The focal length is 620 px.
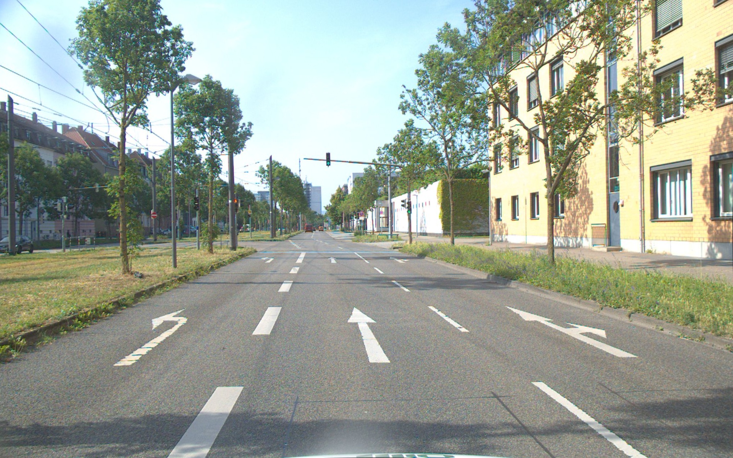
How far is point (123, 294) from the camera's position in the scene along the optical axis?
1227cm

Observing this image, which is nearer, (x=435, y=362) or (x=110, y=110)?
(x=435, y=362)

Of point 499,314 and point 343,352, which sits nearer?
point 343,352

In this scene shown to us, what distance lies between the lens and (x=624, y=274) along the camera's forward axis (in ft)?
43.3

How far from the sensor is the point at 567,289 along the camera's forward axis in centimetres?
1325

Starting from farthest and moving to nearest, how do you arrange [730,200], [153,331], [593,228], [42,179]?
[42,179], [593,228], [730,200], [153,331]

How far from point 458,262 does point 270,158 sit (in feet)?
146

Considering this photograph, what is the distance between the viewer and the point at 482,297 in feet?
42.9

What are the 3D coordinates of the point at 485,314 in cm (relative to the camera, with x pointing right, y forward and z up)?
(193, 1051, -144)

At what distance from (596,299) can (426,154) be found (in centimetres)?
2096

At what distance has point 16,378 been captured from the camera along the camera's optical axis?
6.17 meters

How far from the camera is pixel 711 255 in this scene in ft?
66.5

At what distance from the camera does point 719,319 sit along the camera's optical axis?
8.34m

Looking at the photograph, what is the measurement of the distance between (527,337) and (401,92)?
81.2ft

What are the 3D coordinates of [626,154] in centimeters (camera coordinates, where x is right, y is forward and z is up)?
(1084, 2630, 289)

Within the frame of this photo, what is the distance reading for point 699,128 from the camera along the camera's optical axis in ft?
69.8

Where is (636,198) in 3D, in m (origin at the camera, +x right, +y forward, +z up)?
(10.95, 25.58, 1.07)

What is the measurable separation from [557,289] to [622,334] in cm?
515

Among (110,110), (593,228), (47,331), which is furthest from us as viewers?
(593,228)

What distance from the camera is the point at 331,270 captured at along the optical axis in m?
20.9

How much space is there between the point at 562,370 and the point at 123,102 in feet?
51.0

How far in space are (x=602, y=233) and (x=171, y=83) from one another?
19.2m

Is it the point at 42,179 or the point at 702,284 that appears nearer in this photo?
the point at 702,284
